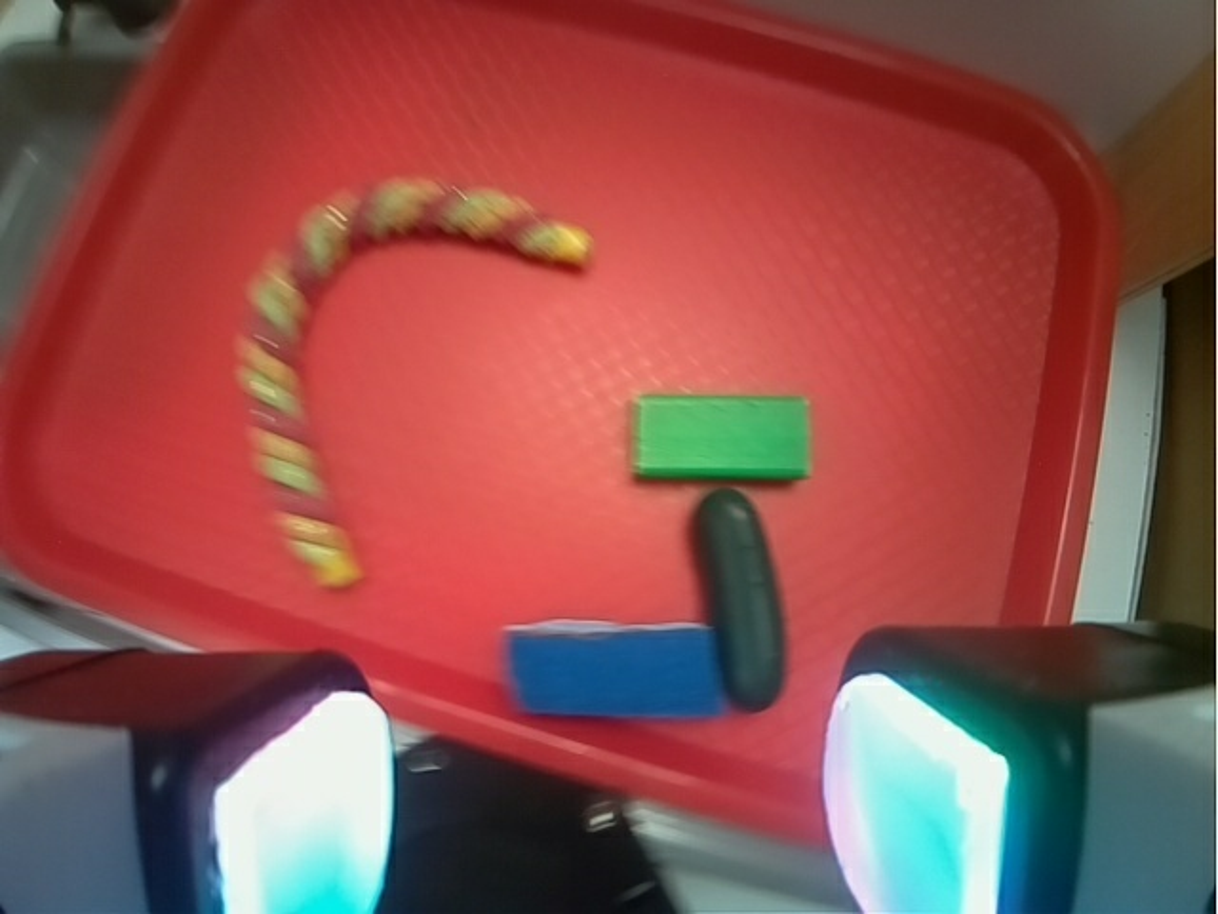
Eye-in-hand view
Query: Does the width of the green block @ <687, 437> exceed 40 millimetres?
A) Yes B) No
Result: B) No
Query: Let me check the distance from the green block @ <687, 437> to the blue sponge block @ <573, 667>.
A) 50 millimetres B) 87 millimetres
Result: B) 87 millimetres
Query: Do you know how wide the blue sponge block @ <573, 667> is?
A) 60 millimetres B) 124 millimetres C) 29 millimetres D) 14 millimetres
Result: C) 29 millimetres
Query: Whats the length of the blue sponge block @ <573, 667>
A) 14 millimetres B) 30 millimetres C) 145 millimetres D) 66 millimetres
Result: D) 66 millimetres
Query: wondering how long the green block @ <687, 437> is
A) 24 millimetres B) 38 millimetres C) 62 millimetres D) 15 millimetres
Result: C) 62 millimetres
